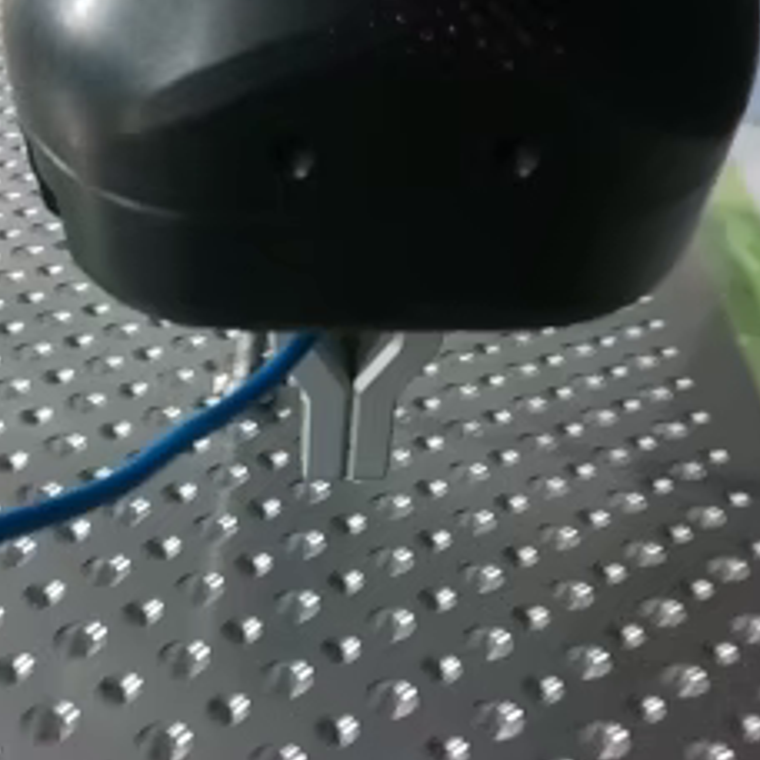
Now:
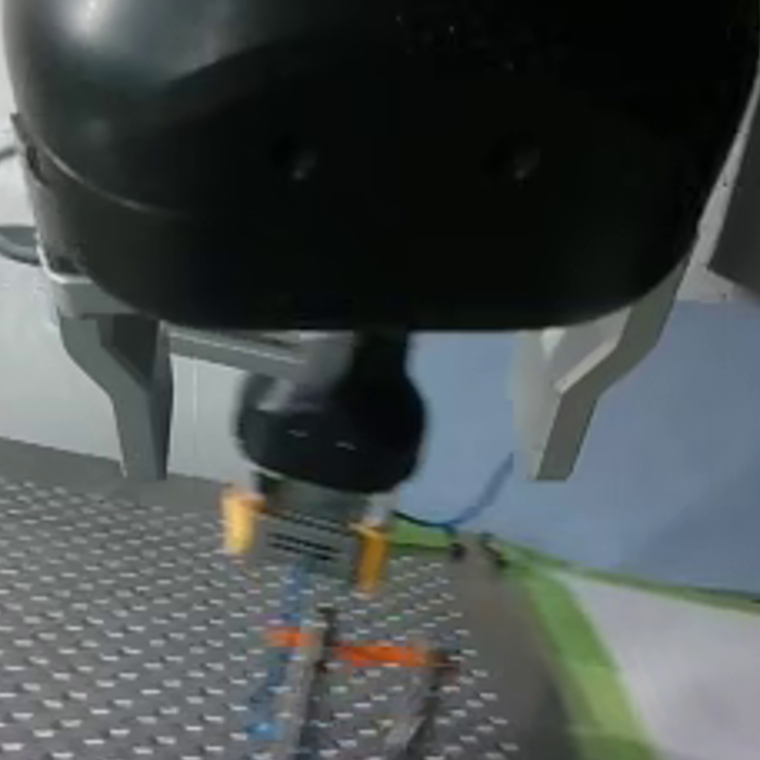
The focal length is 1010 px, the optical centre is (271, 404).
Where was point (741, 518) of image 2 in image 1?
out of view
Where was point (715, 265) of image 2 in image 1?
out of view
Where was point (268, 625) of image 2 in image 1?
hidden
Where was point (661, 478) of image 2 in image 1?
out of view
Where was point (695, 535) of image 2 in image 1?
out of view
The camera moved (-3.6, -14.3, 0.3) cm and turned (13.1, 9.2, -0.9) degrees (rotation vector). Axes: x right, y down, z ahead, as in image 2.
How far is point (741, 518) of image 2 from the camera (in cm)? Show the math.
Match in image 1: out of view, so can't triangulate
Depth by eye ≈ 79.8 cm
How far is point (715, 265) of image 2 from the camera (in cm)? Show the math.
Match in image 1: out of view, so can't triangulate
Depth by eye ≈ 131.1 cm
